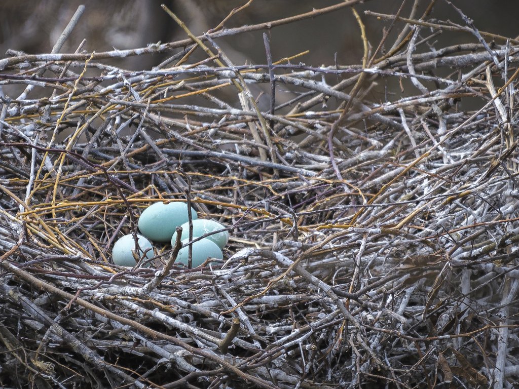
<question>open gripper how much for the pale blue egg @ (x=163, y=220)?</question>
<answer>4.3 centimeters.</answer>
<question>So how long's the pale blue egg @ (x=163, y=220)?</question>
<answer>6.2 centimeters.</answer>
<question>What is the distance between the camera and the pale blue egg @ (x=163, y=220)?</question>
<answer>99.1 centimeters.</answer>
